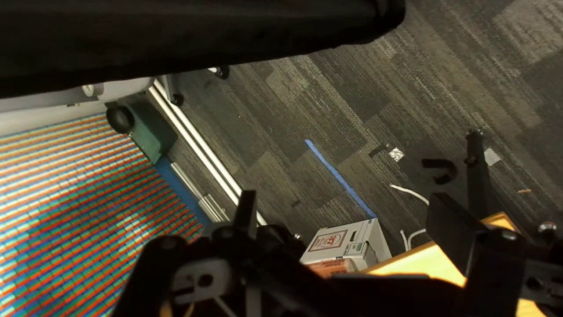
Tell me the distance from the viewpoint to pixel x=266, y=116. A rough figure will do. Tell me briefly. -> Roughly 6 feet from the viewpoint.
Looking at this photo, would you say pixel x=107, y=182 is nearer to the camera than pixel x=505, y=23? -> no
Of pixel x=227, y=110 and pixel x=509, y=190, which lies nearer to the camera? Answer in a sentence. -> Pixel x=509, y=190 is nearer.
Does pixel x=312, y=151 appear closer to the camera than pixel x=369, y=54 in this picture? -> no
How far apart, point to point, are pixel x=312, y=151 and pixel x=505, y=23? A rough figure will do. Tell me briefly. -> Close to 3 feet.
